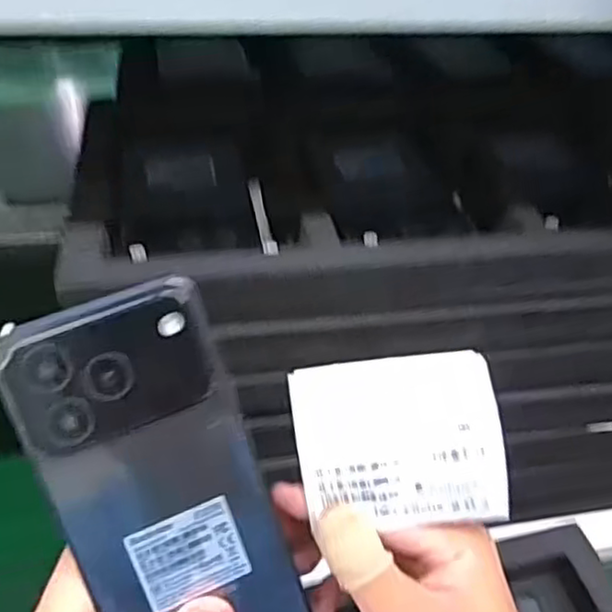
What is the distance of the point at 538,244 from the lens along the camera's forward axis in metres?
0.362

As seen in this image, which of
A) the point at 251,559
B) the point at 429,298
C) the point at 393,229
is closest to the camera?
the point at 251,559

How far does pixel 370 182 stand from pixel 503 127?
0.127 metres

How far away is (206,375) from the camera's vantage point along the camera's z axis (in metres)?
0.261

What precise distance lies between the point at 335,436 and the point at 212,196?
18.0 cm

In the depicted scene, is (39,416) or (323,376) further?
(323,376)

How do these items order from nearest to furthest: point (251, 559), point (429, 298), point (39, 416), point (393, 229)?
point (39, 416) < point (251, 559) < point (429, 298) < point (393, 229)

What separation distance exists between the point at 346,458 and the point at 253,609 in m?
0.070

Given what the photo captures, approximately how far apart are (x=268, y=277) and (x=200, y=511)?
11.7 centimetres

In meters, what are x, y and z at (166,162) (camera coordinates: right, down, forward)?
(-0.086, -0.089, 0.432)

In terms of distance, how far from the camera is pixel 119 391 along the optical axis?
0.818 ft

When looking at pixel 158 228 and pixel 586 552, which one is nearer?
pixel 158 228

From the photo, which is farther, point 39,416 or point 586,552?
point 586,552

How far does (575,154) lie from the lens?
459 mm

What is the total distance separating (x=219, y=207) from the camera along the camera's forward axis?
390 mm

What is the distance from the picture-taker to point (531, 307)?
365 millimetres

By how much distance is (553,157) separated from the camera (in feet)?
1.490

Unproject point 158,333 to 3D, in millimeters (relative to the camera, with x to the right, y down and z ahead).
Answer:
(-54, 10, 253)

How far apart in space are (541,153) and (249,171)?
0.195 m

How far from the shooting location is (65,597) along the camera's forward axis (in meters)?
0.252

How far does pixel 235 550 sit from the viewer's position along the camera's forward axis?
10.63 inches

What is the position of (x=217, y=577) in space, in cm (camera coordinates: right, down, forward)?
(-3.5, 10.7, 26.9)

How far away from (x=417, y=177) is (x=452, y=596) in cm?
25.8
